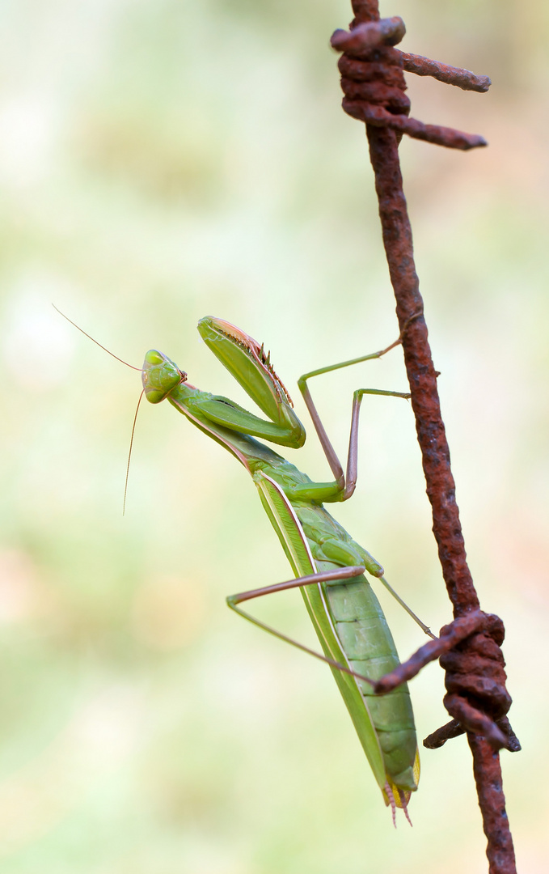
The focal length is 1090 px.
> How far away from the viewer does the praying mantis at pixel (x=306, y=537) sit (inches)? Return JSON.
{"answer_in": 5.0}
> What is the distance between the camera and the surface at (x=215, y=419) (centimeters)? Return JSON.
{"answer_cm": 13.3}
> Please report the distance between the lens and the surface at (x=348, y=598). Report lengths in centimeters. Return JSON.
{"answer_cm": 12.4}
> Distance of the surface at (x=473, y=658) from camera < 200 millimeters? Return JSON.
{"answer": true}
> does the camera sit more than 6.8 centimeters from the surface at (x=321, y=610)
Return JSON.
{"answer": true}
